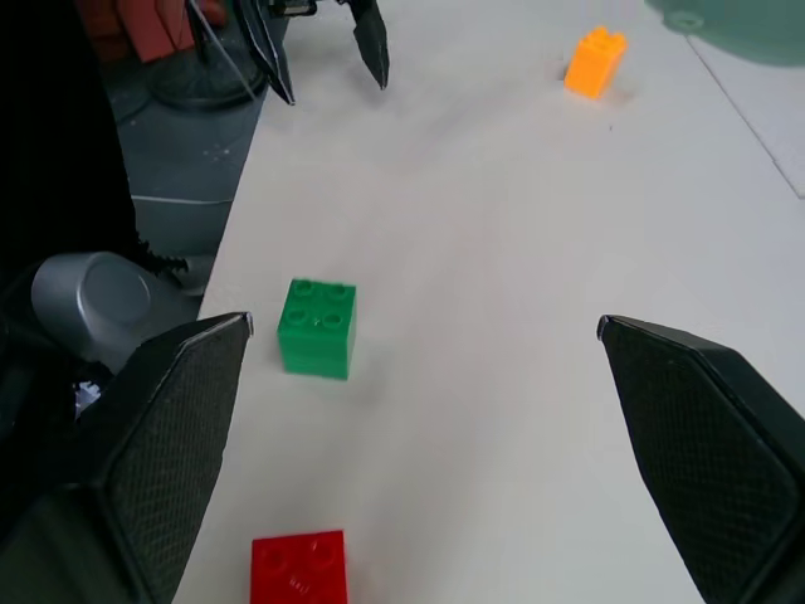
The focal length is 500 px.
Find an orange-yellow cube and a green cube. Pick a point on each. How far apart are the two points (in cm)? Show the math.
Orange-yellow cube: at (594, 64), depth ≈ 42.0 cm
Green cube: at (315, 329), depth ≈ 21.0 cm
Offset across the image ≈ 29.5 cm
Depth offset = 42.0 − 21.0 = 21.0 cm
Distance = √(offset across the image² + depth offset²) = √(29.5² + 21.0²) = 36.2 cm
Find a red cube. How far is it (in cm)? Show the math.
Pixel: (299, 569)
Edges: (250, 566), (345, 566)
Span in pixels = 345 − 250 = 95 px
True span ≈ 3.0 cm
Depth = focal length × true span ÷ span in pixels = 500 × 3.0 ÷ 95 = 15.8 cm
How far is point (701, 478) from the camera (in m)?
0.069
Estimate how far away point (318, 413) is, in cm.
23.2
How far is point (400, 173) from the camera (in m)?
0.353
